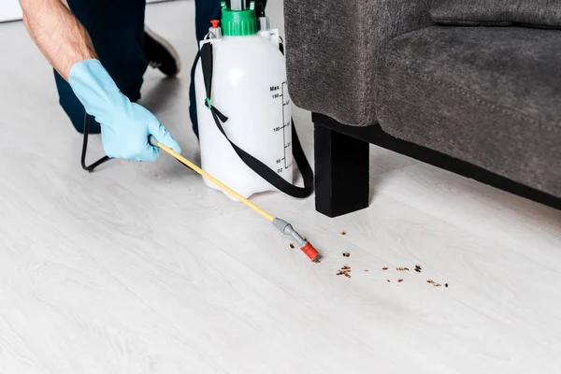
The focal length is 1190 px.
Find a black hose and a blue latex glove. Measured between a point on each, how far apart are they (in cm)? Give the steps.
Black hose: pixel (86, 149), depth ≈ 253.2 cm
Blue latex glove: pixel (118, 115), depth ≈ 216.8 cm
Gap in the image plane ≈ 12.8 cm
Depth gap = 253.2 - 216.8 = 36.4 cm
Distance = √(gap in the image plane² + depth gap²) = √(12.8² + 36.4²) = 38.6 cm
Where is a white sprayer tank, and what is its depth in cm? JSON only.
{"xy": [245, 110], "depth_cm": 220.2}
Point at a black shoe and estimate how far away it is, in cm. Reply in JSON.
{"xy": [161, 53], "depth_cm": 308.7}
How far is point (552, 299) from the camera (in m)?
1.90
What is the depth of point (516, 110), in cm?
174.0
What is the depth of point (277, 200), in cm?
227.7
